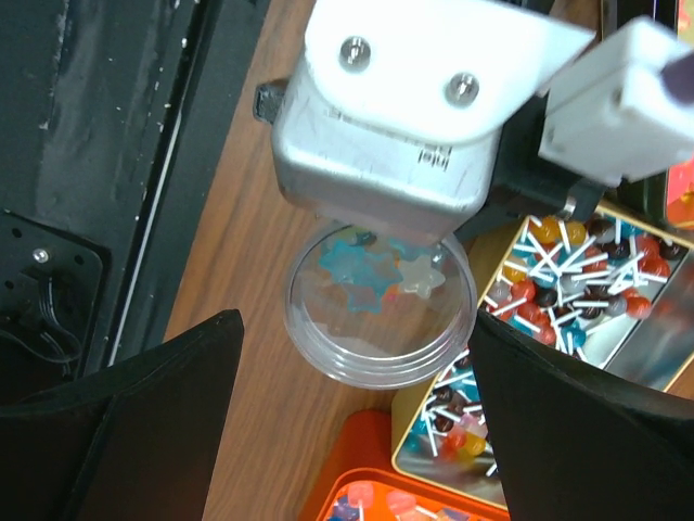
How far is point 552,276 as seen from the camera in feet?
0.774

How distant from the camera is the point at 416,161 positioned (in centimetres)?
7.5

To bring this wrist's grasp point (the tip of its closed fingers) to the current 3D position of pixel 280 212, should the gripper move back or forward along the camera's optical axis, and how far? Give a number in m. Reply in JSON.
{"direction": "forward", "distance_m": 0.108}

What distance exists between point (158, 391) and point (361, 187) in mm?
60

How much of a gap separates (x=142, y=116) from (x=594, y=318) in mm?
286

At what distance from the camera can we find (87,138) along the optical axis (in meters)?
0.244

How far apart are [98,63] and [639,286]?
32.1 centimetres

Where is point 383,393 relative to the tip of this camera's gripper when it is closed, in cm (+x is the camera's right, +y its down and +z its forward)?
(2.1, 7.1, 15.3)

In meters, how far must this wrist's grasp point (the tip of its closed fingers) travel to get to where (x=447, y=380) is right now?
0.146

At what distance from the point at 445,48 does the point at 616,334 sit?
0.248m

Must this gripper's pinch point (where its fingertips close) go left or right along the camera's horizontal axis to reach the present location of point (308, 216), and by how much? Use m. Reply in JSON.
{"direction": "left", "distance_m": 0.027}

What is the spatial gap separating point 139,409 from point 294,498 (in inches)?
12.44

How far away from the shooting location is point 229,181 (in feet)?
0.827

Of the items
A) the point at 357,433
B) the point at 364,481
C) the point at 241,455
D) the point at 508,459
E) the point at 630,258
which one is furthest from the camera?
the point at 241,455

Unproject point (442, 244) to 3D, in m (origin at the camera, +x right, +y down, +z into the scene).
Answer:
(0.032, -0.008, 0.158)

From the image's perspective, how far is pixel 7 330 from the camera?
26.6 centimetres

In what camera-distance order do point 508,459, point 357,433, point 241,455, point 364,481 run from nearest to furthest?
point 508,459
point 364,481
point 357,433
point 241,455

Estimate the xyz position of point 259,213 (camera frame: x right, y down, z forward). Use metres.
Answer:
(-0.058, -0.033, 0.258)

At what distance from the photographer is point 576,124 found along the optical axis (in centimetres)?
6.6

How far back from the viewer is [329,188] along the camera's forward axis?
0.269ft

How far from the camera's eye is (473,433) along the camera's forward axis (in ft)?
0.942

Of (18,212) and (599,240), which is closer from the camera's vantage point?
(599,240)

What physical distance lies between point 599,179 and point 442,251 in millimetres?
84

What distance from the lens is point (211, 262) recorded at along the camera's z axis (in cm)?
27.4

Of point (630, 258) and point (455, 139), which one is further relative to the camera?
point (630, 258)

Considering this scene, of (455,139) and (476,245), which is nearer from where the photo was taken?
(455,139)

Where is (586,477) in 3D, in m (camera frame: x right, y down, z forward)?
(0.040, 0.036, 0.073)
